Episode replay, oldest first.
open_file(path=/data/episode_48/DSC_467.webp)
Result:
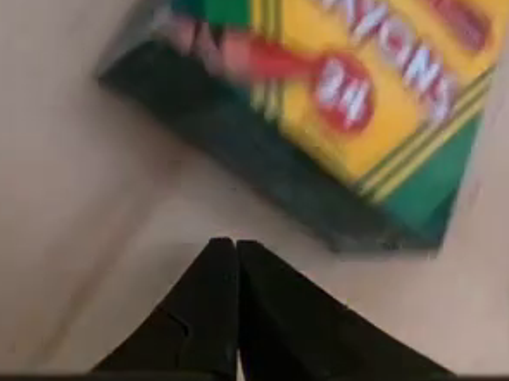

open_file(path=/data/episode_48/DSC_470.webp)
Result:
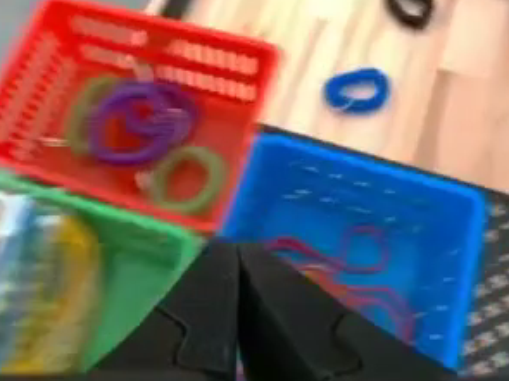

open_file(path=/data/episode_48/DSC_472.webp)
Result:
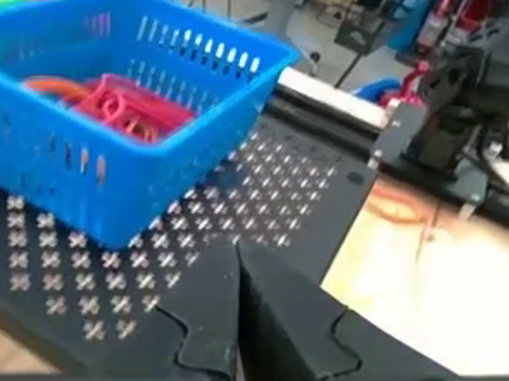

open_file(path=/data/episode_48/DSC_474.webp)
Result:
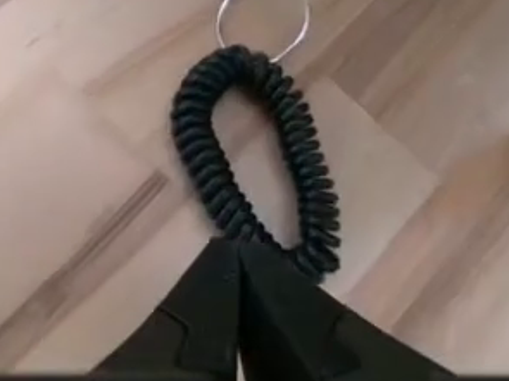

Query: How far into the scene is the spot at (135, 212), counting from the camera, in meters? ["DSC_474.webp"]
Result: 0.130 m
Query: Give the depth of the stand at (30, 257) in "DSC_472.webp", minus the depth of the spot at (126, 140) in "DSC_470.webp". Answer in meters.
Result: -0.132 m
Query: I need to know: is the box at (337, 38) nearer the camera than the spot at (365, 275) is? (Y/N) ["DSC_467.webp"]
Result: Y
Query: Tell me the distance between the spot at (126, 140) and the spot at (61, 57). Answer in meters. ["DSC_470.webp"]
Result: 0.074 m
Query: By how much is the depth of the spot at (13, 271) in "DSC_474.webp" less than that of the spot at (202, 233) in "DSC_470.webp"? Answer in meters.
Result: 0.150 m
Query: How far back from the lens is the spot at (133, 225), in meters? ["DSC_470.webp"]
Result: 0.273 m
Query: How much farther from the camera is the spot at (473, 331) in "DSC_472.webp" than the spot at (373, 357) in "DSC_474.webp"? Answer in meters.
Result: 0.403 m
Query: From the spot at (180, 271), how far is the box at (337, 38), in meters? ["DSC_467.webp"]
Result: 0.052 m
